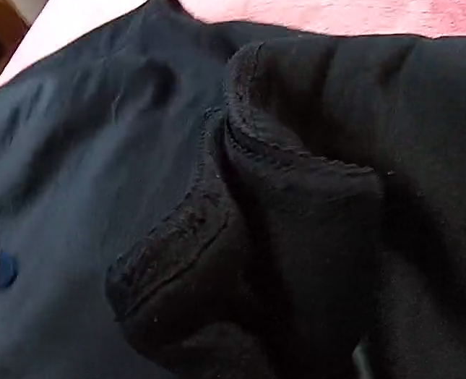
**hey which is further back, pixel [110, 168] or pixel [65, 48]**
pixel [65, 48]

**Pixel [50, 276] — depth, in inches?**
around 8.2 inches

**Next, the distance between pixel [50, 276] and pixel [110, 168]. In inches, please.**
around 2.4 inches

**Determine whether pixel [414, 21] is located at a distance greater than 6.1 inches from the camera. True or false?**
true

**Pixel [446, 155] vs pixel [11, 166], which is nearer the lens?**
pixel [446, 155]

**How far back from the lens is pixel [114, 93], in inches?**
around 9.3 inches

